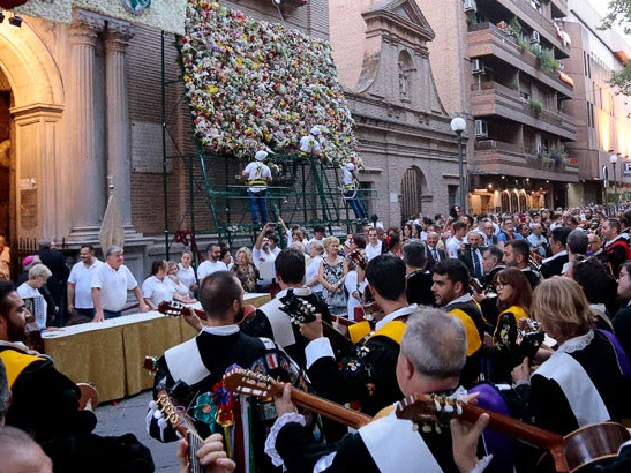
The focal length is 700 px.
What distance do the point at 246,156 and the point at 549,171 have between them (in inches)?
1131

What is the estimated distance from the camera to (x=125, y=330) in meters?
9.54

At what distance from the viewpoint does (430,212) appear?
2794cm

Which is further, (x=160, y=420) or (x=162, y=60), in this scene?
(x=162, y=60)

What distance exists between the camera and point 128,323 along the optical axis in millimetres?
9622

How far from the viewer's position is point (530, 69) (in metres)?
39.7

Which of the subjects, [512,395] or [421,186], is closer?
[512,395]

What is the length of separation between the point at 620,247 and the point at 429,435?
7.77 meters

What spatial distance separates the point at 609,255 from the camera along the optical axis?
30.6ft

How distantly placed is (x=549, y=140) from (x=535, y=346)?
145 feet

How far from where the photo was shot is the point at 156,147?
16.8 meters

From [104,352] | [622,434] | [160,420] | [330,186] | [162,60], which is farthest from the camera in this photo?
[330,186]

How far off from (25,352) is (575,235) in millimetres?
5793

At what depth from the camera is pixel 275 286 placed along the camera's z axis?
8563 millimetres

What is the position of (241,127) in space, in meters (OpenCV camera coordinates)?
(-1.68, -2.63, 17.02)

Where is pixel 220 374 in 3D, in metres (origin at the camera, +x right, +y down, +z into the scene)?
(-0.48, 0.73, 3.99)

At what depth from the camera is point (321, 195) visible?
19.4 meters

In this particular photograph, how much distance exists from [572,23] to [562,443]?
56.8 meters

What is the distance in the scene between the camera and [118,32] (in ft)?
49.6

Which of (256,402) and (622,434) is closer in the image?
(622,434)

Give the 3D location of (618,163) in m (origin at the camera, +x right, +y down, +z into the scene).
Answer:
(27.11, -6.48, 59.17)

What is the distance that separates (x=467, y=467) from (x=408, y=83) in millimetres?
25674

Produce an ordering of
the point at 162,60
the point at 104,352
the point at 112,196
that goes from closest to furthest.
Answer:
the point at 104,352
the point at 112,196
the point at 162,60
